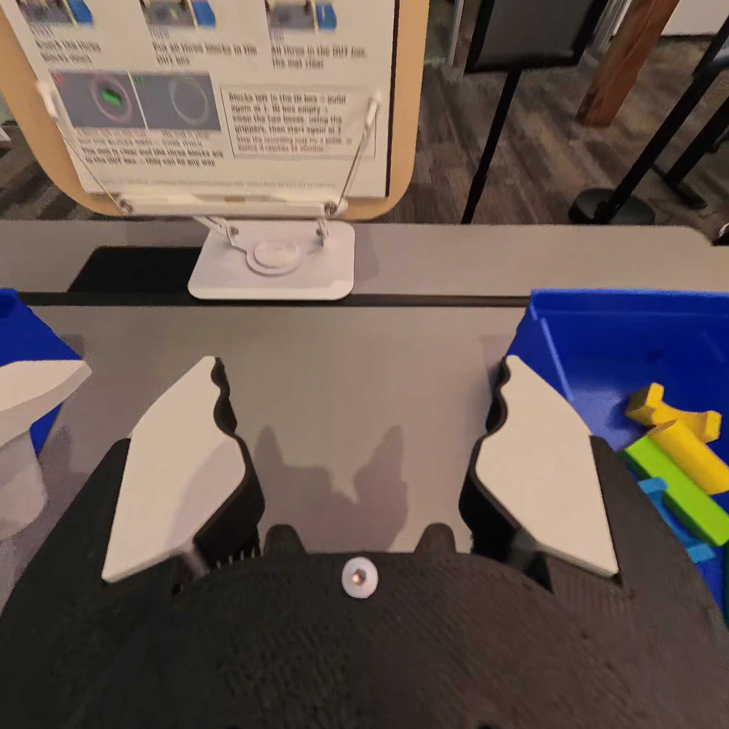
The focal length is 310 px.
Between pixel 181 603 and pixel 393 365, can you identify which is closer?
pixel 181 603

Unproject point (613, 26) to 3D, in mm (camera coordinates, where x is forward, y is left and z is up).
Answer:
(2992, -2438, 3304)

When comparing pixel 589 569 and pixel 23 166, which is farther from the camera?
pixel 23 166

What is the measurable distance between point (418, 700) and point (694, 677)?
0.04 metres

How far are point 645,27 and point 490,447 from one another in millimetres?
3041

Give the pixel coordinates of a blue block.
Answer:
(654, 487)

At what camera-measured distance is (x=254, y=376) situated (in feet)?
1.15

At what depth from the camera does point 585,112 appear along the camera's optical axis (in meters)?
2.17

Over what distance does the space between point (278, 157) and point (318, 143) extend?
0.124ft

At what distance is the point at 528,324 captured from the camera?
0.29m

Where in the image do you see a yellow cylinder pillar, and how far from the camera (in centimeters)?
(694, 453), 27.3 centimeters

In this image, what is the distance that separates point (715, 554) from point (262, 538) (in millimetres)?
390

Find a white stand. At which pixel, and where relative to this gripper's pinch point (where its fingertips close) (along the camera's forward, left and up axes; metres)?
[272,264], offset (0.285, 0.128, 0.134)

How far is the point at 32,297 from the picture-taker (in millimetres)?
409

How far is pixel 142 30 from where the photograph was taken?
8.88 inches

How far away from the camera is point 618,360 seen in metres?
0.36

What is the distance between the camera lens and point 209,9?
22.0 centimetres

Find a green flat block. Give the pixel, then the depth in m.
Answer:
(678,493), 0.271 m

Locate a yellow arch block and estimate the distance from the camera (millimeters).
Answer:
[663,414], 313 millimeters

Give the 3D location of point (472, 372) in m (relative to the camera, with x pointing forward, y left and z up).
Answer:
(0.357, -0.126, -0.009)

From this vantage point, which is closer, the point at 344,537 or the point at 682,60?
the point at 344,537

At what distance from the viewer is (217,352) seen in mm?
367
